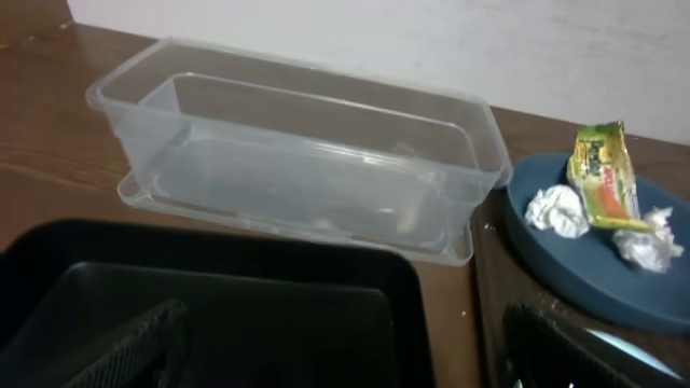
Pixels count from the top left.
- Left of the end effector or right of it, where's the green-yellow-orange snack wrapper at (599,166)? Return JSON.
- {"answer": "right"}
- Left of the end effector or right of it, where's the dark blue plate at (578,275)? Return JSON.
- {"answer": "right"}
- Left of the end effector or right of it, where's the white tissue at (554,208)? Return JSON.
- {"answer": "right"}
